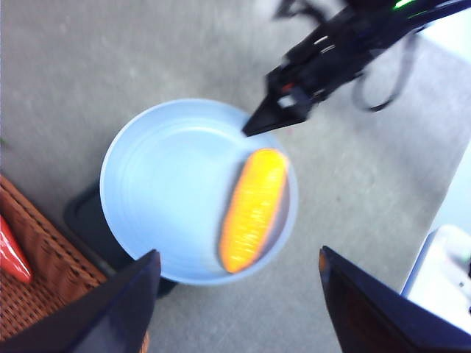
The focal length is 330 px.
After the carrot at <11, 251> and the corn at <254, 209> trade places, the carrot at <11, 251> ends up on which side of where it started in the image, left or right? Answer: right
Someone behind the camera is looking at the corn at <254, 209>. Which way should they turn their head to see the carrot at <11, 251>, right or left? Answer: left
